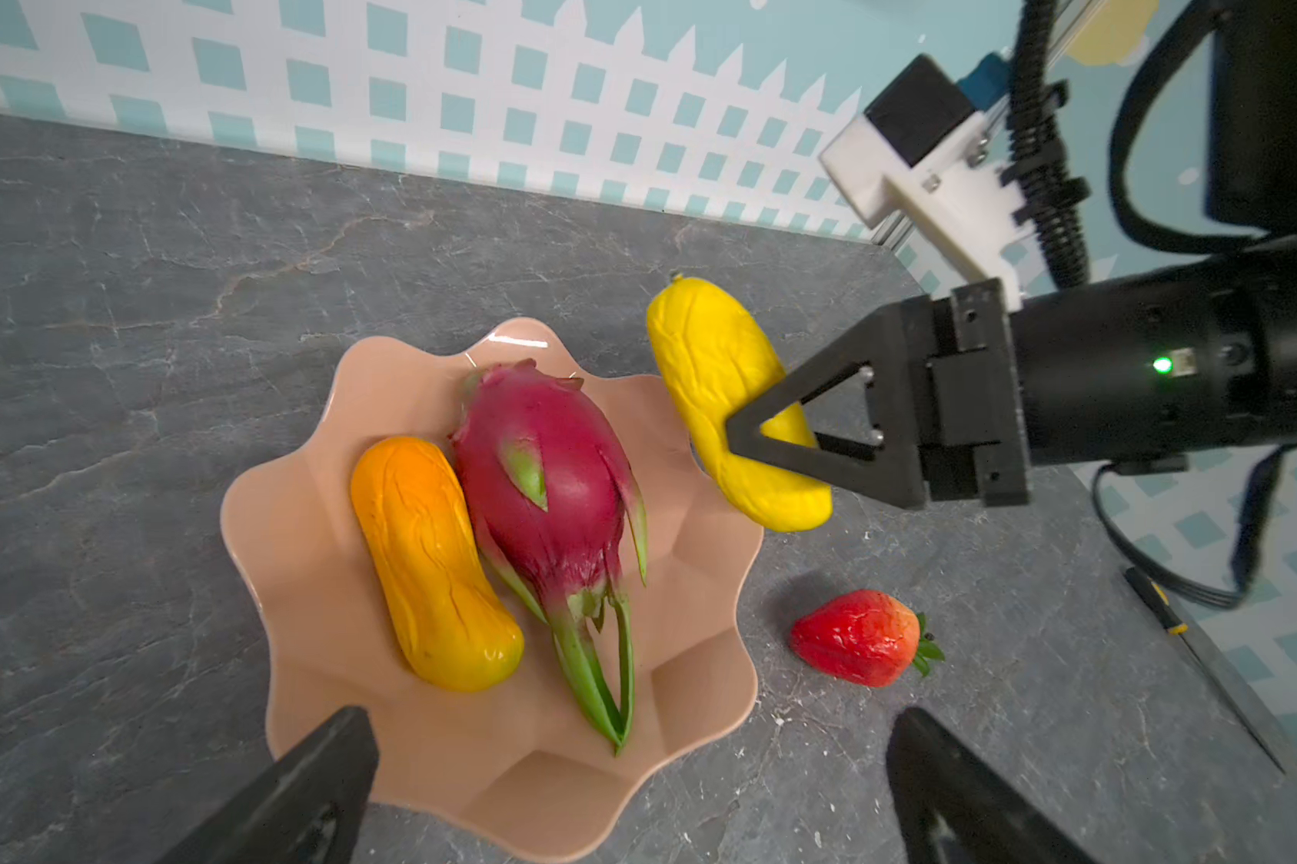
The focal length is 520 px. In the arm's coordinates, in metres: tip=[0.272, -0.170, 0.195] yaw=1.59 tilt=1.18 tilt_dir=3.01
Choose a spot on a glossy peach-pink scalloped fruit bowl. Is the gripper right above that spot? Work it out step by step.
Glossy peach-pink scalloped fruit bowl: pixel (497, 757)
Going straight down, the gripper lands at: (501, 822)
Offset right in the picture ≈ -0.001 m
Offset up in the picture ≈ 0.024 m
Picture right, in the arm's axes = (cos(yaw), sin(yaw)) = (cos(1.59), sin(1.59)) = (-0.019, 1.000)
Picture up, in the arm's axes = (-sin(yaw), cos(yaw)) = (-1.000, -0.019)
Move = offset right × picture right + offset up × picture up = -0.001 × (-0.019, 1.000) + 0.024 × (-1.000, -0.019) = (-0.024, -0.001) m
Goal = tip + move = (0.272, -0.170) + (-0.024, -0.001) = (0.248, -0.171) m
Distance to move = √((-0.024)² + (-0.001)²) = 0.024 m
Lined up (within 0.02 m)? 0.024 ≥ 0.02, so no
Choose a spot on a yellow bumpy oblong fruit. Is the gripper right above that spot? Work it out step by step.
Yellow bumpy oblong fruit: pixel (718, 360)
Going straight down, the gripper lands at: (501, 822)
Offset right in the picture ≈ 0.056 m
Offset up in the picture ≈ 0.147 m
Picture right, in the arm's axes = (cos(yaw), sin(yaw)) = (cos(1.59), sin(1.59)) = (-0.019, 1.000)
Picture up, in the arm's axes = (-sin(yaw), cos(yaw)) = (-1.000, -0.019)
Move = offset right × picture right + offset up × picture up = 0.056 × (-0.019, 1.000) + 0.147 × (-1.000, -0.019) = (-0.148, 0.053) m
Goal = tip + move = (0.272, -0.170) + (-0.148, 0.053) = (0.124, -0.117) m
Distance to move = √((-0.148)² + 0.053²) = 0.157 m
Lined up (within 0.02 m)? 0.157 ≥ 0.02, so no
